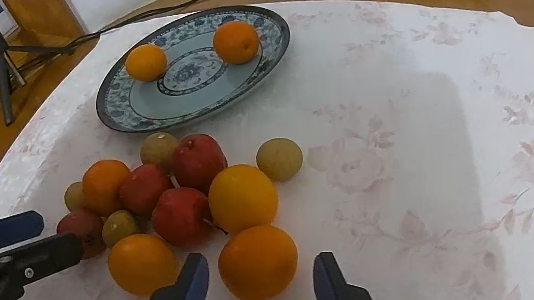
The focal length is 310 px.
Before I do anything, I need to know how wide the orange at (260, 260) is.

1.4 inches

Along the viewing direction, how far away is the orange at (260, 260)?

4.9 inches

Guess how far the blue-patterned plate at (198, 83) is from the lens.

9.5 inches

